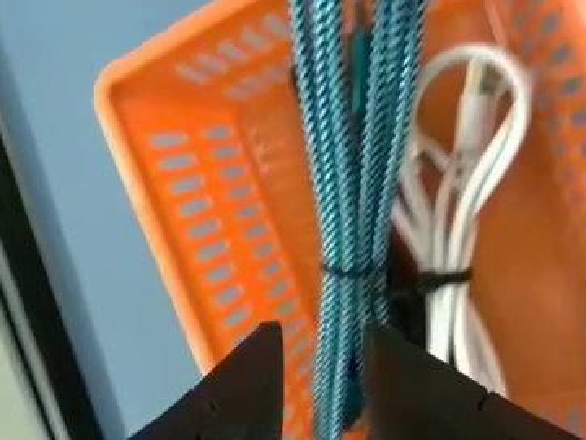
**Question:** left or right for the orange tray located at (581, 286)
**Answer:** Right

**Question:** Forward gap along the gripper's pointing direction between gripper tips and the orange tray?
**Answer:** 4.7cm

